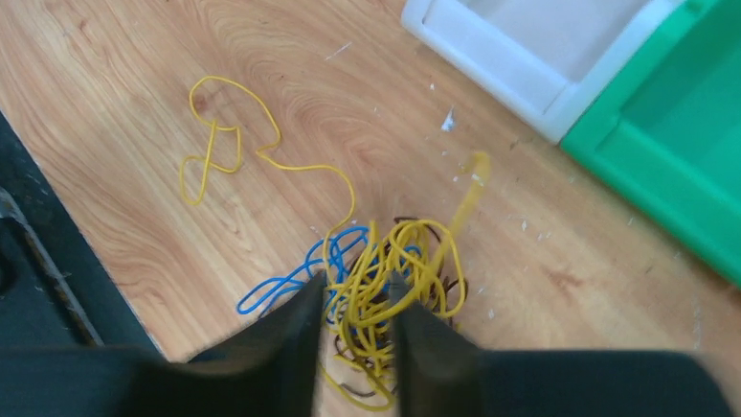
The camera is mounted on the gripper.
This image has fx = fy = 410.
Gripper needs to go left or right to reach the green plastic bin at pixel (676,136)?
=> Right.
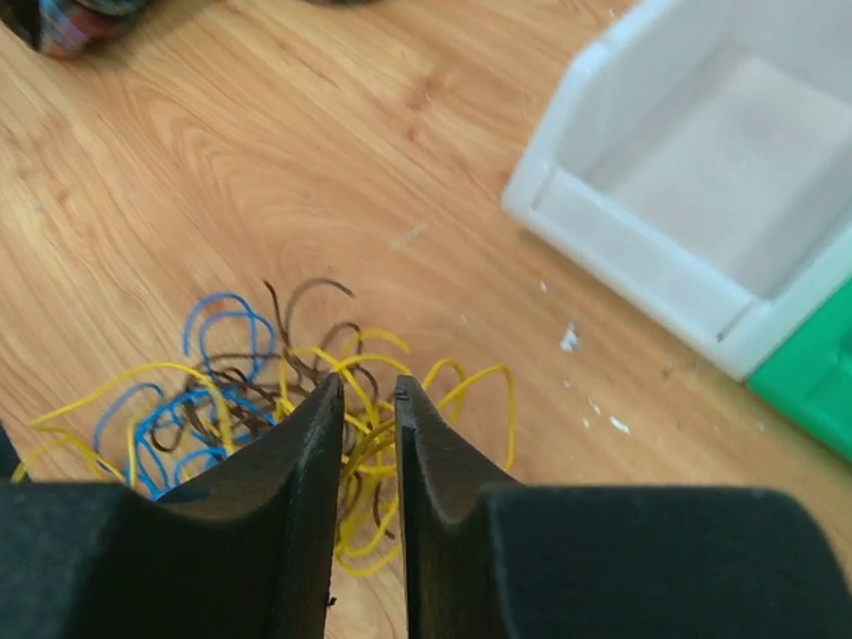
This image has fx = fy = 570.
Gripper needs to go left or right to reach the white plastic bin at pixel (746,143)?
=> Right.
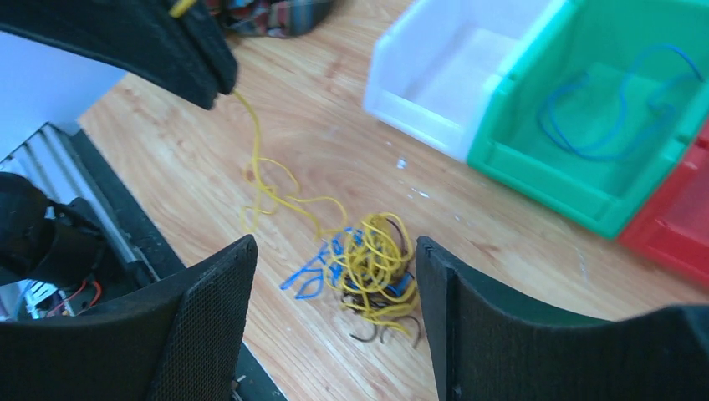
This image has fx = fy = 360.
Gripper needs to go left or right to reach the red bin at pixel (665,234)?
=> Right.
